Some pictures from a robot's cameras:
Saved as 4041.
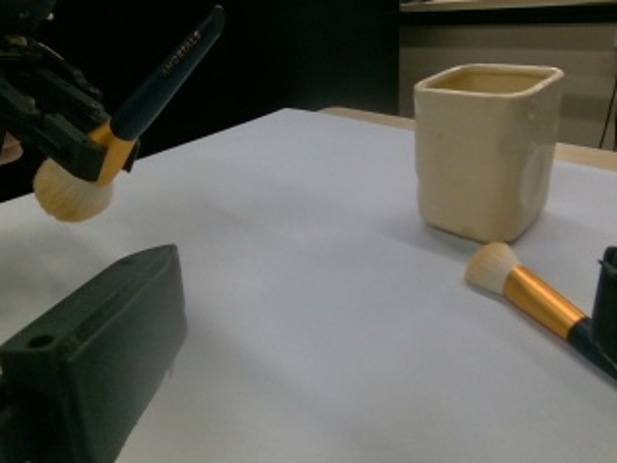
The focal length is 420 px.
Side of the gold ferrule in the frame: right.
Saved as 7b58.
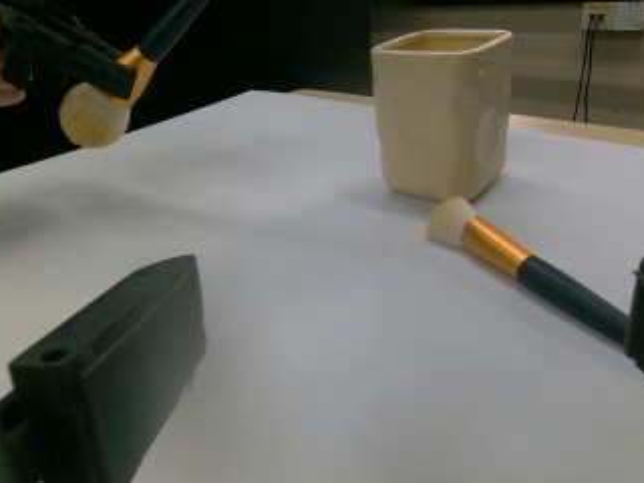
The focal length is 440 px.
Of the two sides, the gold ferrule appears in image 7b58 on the right.
